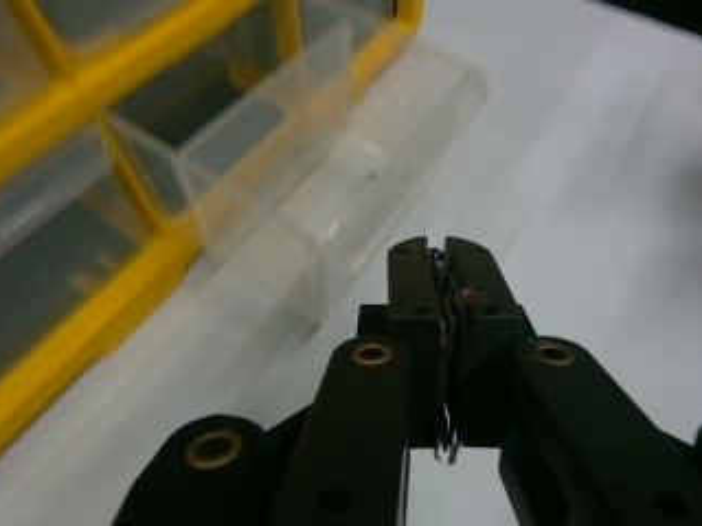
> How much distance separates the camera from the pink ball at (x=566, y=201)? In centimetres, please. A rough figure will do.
Can't see any pink ball.
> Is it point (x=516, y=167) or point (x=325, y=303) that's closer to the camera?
point (x=325, y=303)
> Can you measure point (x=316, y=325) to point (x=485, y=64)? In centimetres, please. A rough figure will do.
25
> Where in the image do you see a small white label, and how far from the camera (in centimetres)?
Not in this picture.
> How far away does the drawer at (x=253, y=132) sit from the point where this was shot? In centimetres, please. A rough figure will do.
22
